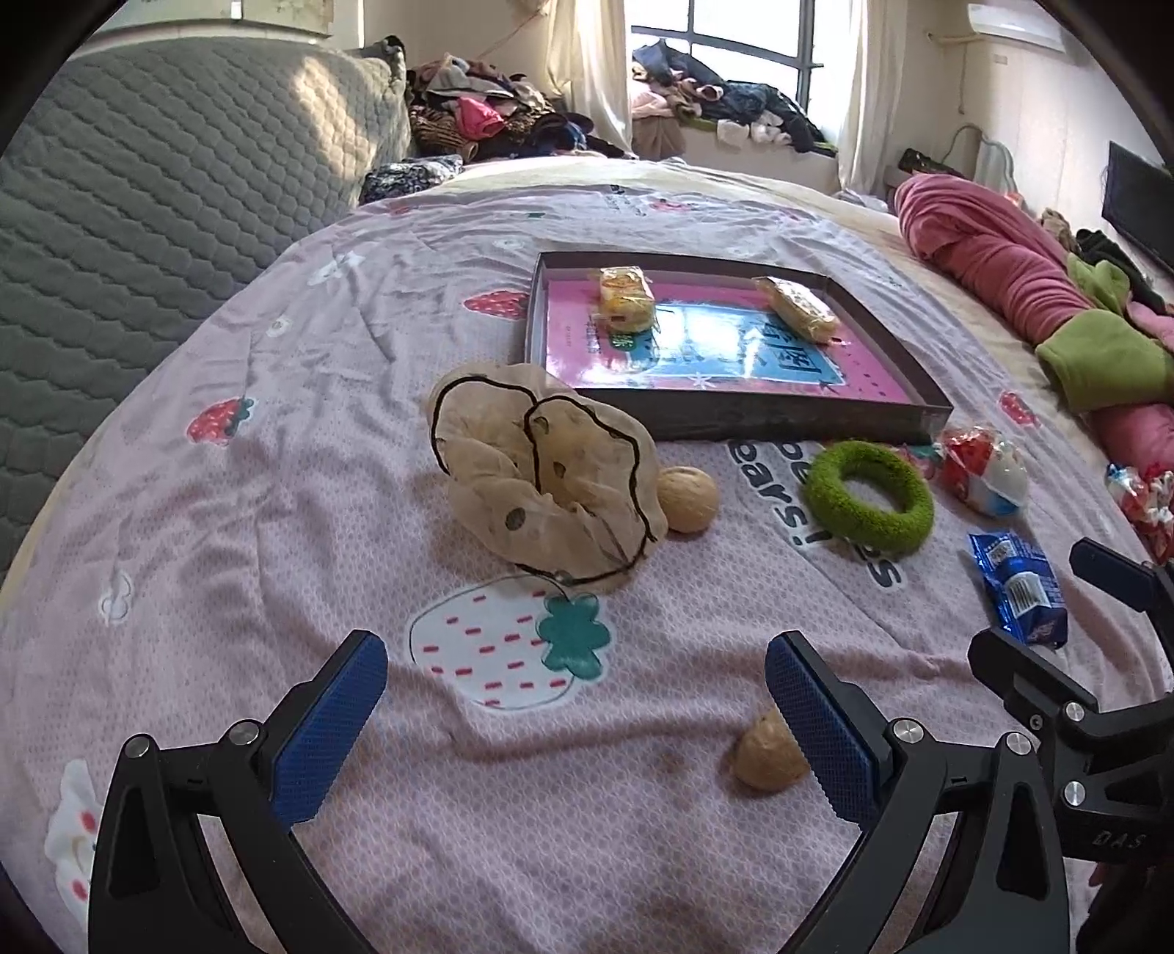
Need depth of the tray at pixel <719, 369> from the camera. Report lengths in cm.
Approximately 29.6 cm.
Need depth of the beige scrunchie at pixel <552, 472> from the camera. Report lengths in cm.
Approximately 19.4 cm.
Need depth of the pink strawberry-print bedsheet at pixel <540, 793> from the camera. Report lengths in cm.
Approximately 12.5 cm.
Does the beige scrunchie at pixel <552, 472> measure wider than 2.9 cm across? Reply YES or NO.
YES.
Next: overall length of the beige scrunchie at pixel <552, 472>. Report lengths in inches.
Approximately 4.4 in.
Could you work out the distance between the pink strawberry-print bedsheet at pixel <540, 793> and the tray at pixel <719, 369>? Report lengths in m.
Approximately 0.276 m.
